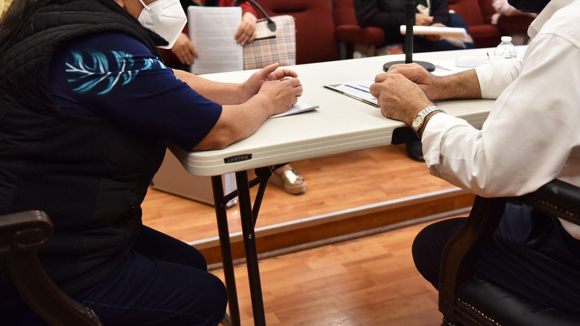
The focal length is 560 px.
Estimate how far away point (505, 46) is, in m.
1.855
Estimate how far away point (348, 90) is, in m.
1.535
